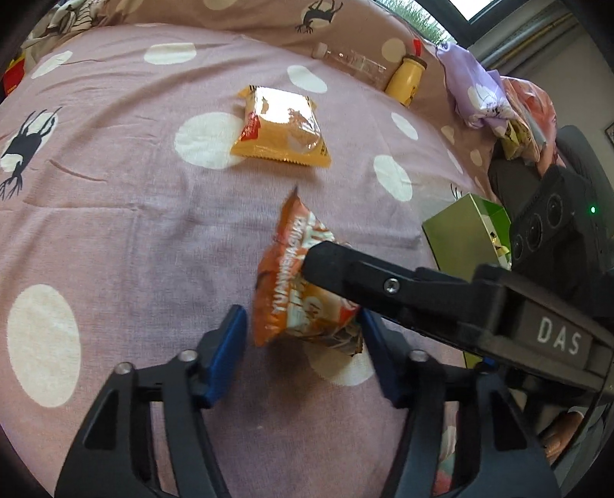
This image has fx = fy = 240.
[INFO] point (302, 316) z-depth: 9 cm
[INFO] camera range to point (366, 68): 37 cm
[INFO] point (424, 176) depth: 30 cm
[INFO] depth of point (485, 137): 56 cm
[INFO] range to point (297, 238): 10 cm
[INFO] point (213, 432) distance from lens: 8 cm
[INFO] point (124, 139) distance from lens: 12 cm
